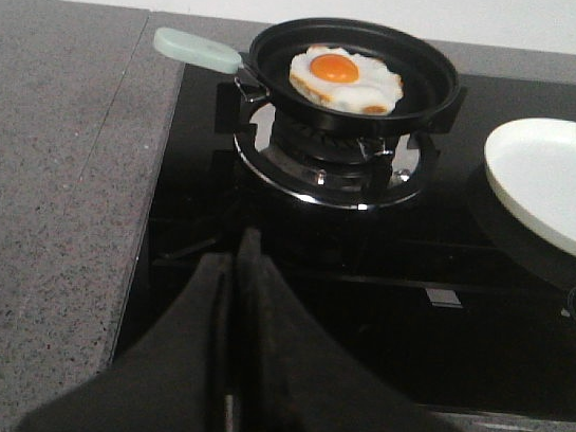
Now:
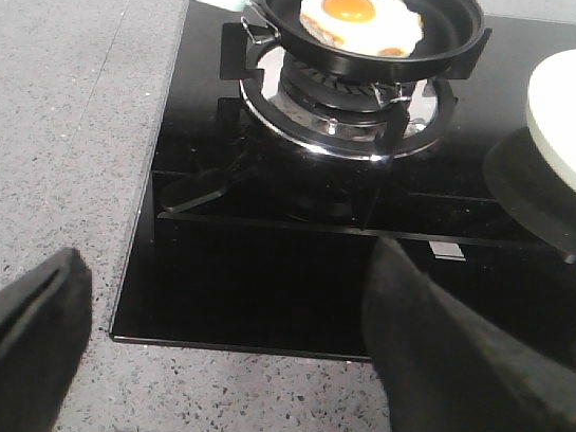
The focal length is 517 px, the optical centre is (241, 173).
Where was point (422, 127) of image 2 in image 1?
[406, 178]
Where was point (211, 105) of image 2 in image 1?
[207, 157]
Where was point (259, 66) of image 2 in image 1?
[251, 121]
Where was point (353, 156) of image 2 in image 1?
[341, 205]
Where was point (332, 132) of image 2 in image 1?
[321, 183]
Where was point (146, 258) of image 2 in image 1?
[143, 303]
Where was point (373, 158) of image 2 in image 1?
[360, 207]
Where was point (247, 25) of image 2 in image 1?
[240, 85]
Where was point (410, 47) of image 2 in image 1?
[391, 105]
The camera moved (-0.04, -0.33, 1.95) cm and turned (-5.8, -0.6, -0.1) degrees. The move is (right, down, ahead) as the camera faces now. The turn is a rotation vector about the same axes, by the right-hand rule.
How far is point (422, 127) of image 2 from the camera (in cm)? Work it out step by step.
Same point in image 1: (406, 178)
Lens distortion: small
Without the rotation = (406, 178) rotated by (5.8, 0.6, 0.1) degrees = (413, 126)
Disparity in x = 413 - 422 = -9 px, too small to triangulate
Depth by eye ~ 40.5 cm
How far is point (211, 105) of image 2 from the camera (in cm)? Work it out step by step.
Same point in image 1: (207, 157)
Lens distortion: small
Without the rotation = (207, 157) rotated by (5.8, 0.6, 0.1) degrees = (212, 104)
Disparity in x = 212 - 211 = 1 px, too small to triangulate
Depth by eye ~ 41.8 cm
